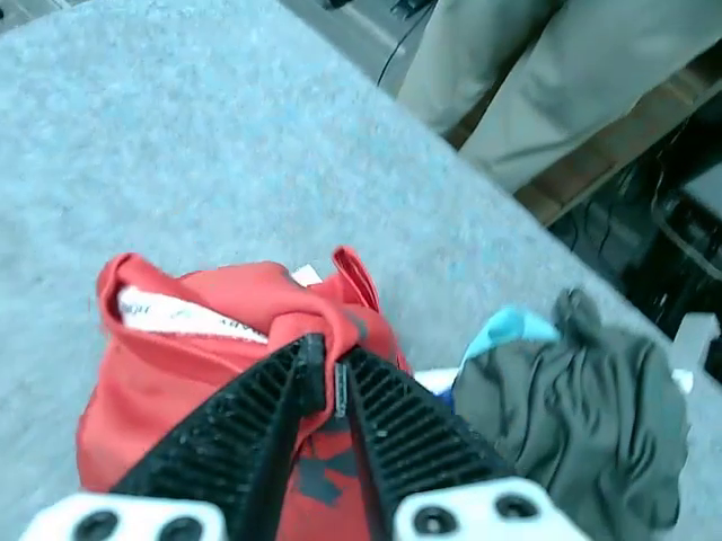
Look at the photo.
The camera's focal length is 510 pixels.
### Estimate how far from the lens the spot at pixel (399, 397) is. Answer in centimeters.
10.9 centimeters

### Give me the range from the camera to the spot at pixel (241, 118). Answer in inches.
19.0 inches

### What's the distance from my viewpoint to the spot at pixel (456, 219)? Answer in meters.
0.480 meters

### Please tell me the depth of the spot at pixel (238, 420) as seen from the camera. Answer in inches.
3.9 inches

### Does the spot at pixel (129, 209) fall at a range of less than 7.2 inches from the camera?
No

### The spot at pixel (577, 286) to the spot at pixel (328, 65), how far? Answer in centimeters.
32.8 centimeters

